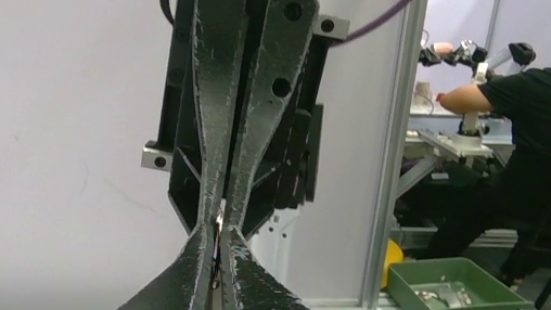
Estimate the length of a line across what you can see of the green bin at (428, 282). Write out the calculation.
Real size ≈ 22.0 cm
Opposite edges: (387, 292), (503, 284)
Size in the image = √((503 − 387)² + (292 − 284)²) = 116 px
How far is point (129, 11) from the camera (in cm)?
71.9
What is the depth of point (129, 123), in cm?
78.5
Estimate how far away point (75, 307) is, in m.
0.902
